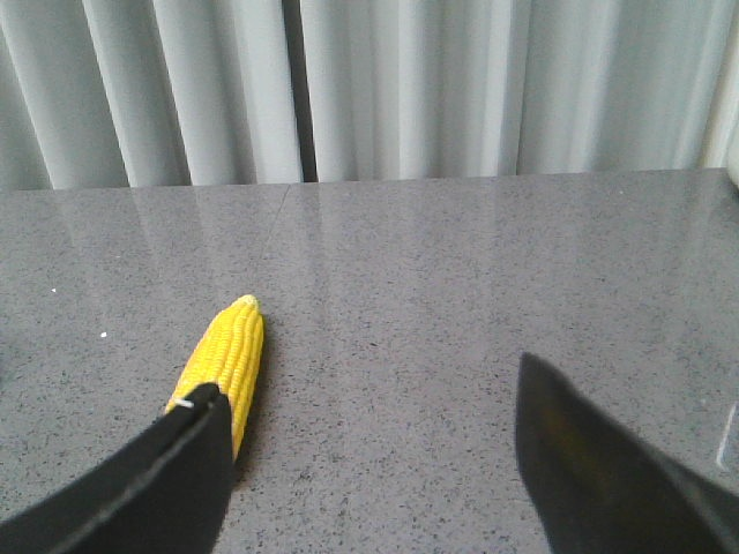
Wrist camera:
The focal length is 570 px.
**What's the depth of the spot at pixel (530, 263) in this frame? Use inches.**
The depth is 22.0 inches.

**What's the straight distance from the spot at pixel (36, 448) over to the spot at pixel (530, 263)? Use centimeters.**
Estimated: 43.7 centimeters.

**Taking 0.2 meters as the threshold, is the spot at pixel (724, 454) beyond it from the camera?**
Yes.

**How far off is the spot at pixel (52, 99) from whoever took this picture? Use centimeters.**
Estimated at 74.0 centimeters.

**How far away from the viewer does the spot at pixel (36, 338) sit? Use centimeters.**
I'd estimate 48.6 centimeters.

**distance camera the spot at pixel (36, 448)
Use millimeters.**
I'd estimate 377 millimeters.

